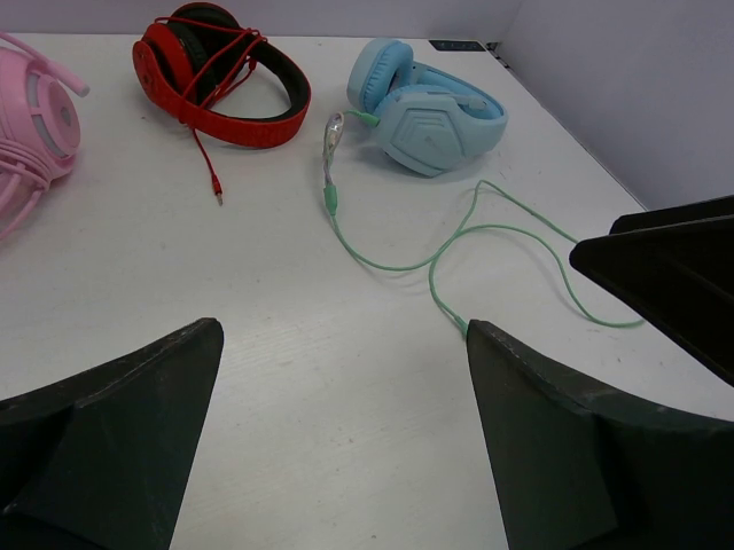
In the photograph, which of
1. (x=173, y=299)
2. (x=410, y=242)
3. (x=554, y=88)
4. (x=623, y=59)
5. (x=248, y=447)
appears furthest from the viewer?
(x=554, y=88)

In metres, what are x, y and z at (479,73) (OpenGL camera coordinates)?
(0.199, 0.337, -0.734)

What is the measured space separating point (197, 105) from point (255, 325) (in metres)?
0.235

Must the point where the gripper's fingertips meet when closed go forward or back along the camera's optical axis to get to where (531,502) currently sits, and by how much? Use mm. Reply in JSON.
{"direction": "back", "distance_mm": 56}

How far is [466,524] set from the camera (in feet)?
1.059

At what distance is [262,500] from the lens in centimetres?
30.1

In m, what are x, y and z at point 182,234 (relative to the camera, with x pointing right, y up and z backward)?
(-0.160, 0.041, -0.410)

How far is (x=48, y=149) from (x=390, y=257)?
1.026 feet

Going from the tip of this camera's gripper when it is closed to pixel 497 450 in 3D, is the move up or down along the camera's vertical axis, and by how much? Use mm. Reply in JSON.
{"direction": "down", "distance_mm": 28}

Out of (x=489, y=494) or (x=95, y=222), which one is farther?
(x=95, y=222)

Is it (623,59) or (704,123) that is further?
(623,59)

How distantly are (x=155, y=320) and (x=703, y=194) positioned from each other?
2.289 ft

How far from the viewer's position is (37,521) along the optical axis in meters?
0.070

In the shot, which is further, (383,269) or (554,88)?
(554,88)

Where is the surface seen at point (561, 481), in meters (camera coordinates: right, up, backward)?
(0.036, -0.036, -0.079)

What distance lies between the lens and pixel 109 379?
9.3cm

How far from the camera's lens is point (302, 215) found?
45.8 cm

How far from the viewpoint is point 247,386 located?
1.126 feet

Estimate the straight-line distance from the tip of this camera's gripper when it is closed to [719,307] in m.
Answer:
0.141

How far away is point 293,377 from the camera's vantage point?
1.170 feet

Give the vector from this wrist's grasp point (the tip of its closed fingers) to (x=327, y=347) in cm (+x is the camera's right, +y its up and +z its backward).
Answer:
(-2.1, -4.1, -23.0)

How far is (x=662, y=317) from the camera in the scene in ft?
0.586

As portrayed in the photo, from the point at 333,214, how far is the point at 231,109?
0.195m

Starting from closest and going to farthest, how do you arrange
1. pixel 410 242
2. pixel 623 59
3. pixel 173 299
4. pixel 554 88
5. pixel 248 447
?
pixel 248 447 → pixel 173 299 → pixel 410 242 → pixel 623 59 → pixel 554 88

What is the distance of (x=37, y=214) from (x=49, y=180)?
0.124 feet

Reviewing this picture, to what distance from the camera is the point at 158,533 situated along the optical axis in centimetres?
10.7
